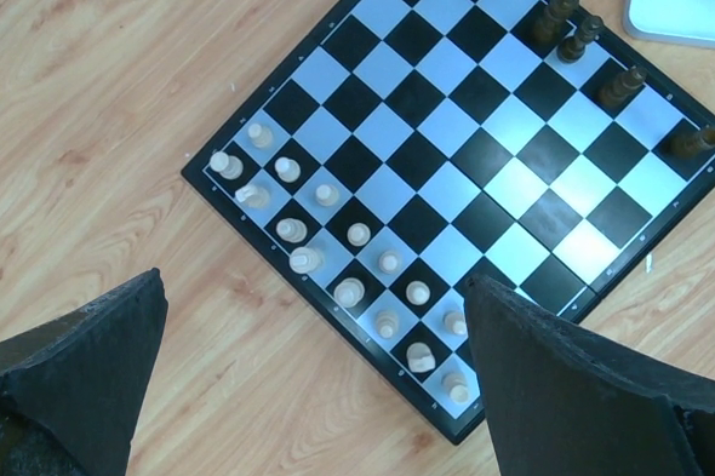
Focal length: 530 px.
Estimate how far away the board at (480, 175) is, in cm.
37.5
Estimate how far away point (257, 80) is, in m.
0.41
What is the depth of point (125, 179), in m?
0.42
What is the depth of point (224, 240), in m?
0.41
